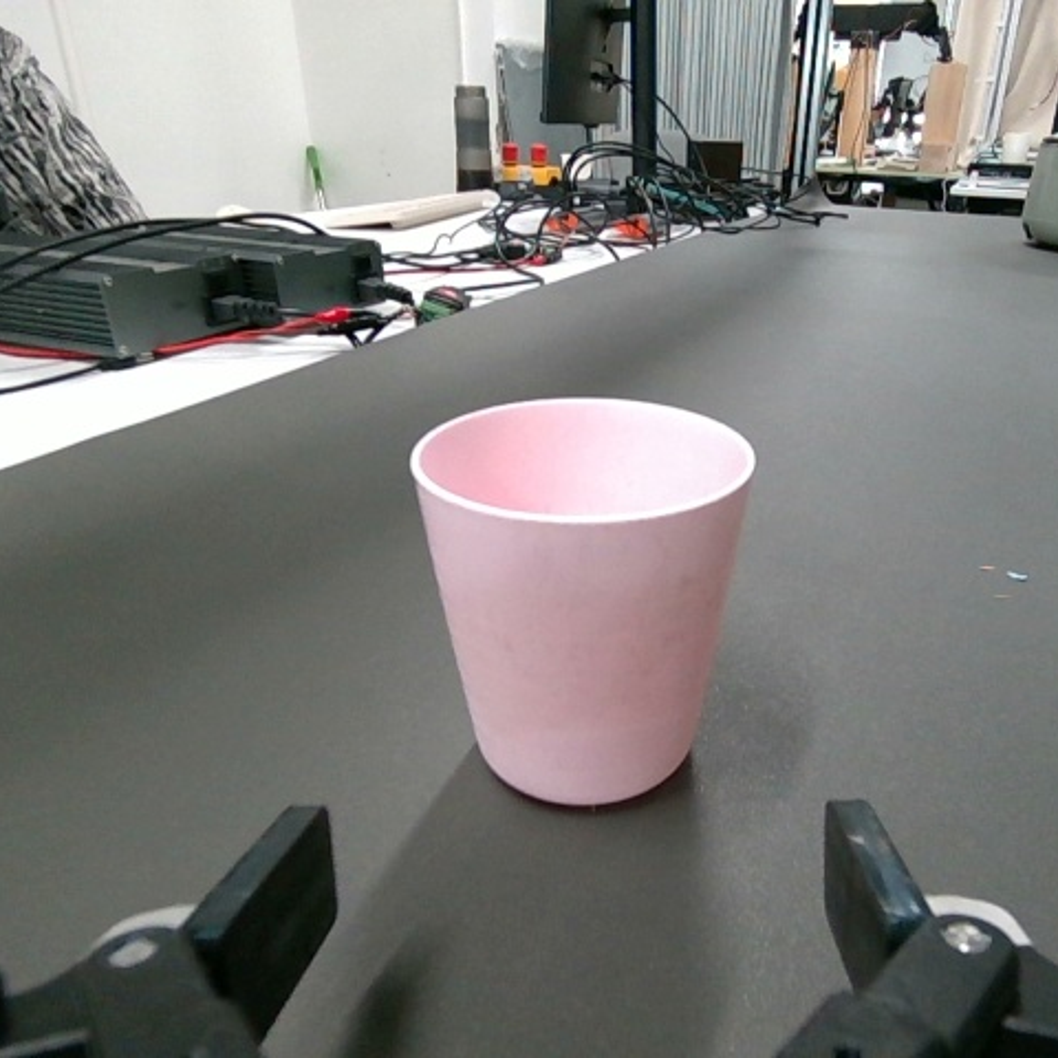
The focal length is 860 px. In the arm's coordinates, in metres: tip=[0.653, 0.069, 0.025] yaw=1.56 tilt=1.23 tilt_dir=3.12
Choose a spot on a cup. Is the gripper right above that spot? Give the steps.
Cup: at (583, 591)
Going straight down, the gripper lands at: (586, 936)
Offset right in the picture ≈ 0.000 m
Offset up in the picture ≈ 0.026 m
Picture right, in the arm's axes = (cos(yaw), sin(yaw)) = (cos(1.56), sin(1.56)) = (0.011, 1.000)
Picture up, in the arm's axes = (-sin(yaw), cos(yaw)) = (-1.000, 0.011)
Move = offset right × picture right + offset up × picture up = 0.000 × (0.011, 1.000) + 0.026 × (-1.000, 0.011) = (-0.026, 0.000) m
Goal = tip + move = (0.653, 0.069) + (-0.026, 0.000) = (0.627, 0.069) m
Distance to move = √((-0.026)² + 0.000²) = 0.026 m
Lined up (within 0.02 m)? 0.026 ≥ 0.02, so no
